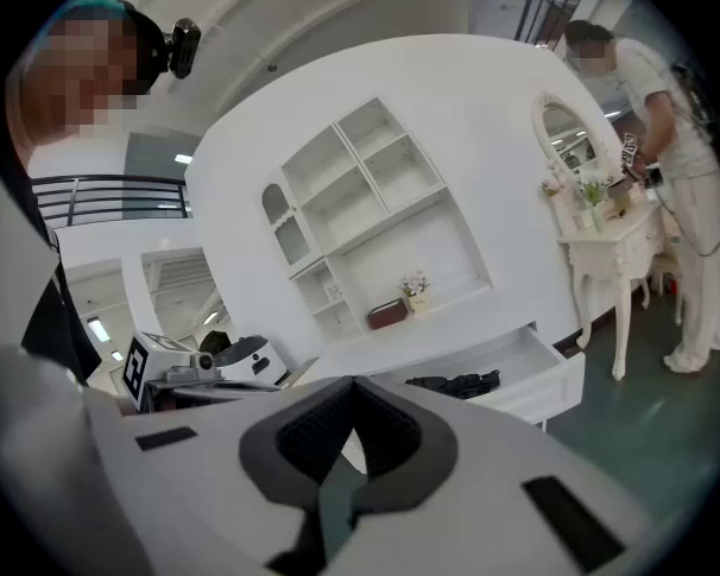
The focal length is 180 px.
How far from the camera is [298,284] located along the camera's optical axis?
42.36 inches

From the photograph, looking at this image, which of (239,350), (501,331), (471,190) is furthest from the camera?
(239,350)

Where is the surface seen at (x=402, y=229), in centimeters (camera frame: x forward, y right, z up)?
(102.0, 24.9, 34.4)

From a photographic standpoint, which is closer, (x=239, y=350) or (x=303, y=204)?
(x=303, y=204)

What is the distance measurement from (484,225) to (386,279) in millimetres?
653

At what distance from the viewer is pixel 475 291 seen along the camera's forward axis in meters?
0.764

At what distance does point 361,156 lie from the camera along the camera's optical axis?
1.004 meters

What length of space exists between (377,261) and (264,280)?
1.044 meters

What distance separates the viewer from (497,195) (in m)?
0.793

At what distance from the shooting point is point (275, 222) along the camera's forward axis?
40.92 inches

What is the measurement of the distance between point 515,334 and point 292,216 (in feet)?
3.881

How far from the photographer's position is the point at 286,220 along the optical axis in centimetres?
98.3

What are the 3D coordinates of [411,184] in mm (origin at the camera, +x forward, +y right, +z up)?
(941, 300, 600)

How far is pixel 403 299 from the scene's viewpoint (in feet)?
3.581

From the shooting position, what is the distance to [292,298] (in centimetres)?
141.6

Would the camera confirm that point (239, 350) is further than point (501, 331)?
Yes

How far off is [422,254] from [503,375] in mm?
750

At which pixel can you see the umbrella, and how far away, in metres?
(455, 381), 0.440 metres
